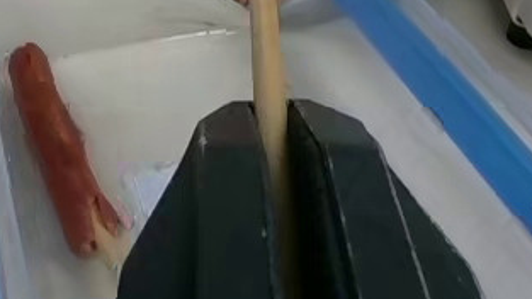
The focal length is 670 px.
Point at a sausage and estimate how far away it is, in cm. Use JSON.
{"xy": [80, 203], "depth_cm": 19.3}
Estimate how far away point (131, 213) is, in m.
0.204
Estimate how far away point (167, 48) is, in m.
0.262
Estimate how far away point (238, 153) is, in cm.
7.6
